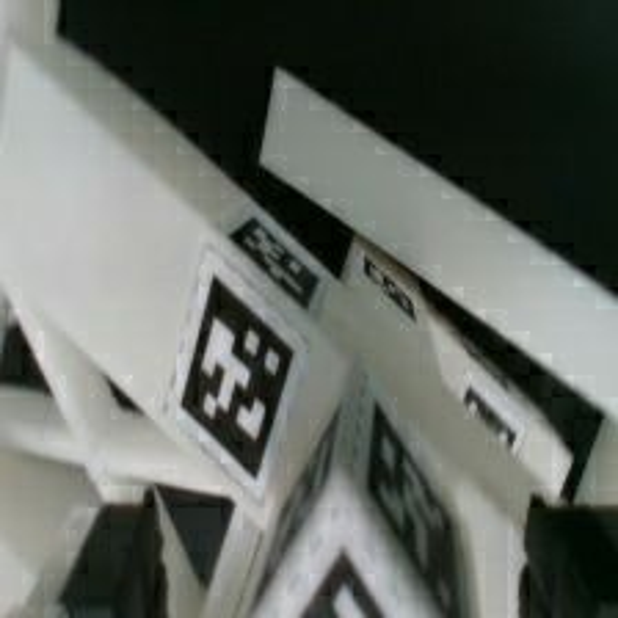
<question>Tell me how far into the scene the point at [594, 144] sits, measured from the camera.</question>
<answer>Around 16.2 centimeters.</answer>
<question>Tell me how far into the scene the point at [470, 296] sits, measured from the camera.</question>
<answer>Around 15.6 centimeters.</answer>
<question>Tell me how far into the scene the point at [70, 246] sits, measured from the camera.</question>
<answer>Around 10.1 centimeters.</answer>
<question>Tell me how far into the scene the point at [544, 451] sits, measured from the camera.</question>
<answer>Around 15.9 centimeters.</answer>
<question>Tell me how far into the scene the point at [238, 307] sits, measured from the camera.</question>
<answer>Around 9.6 centimeters.</answer>
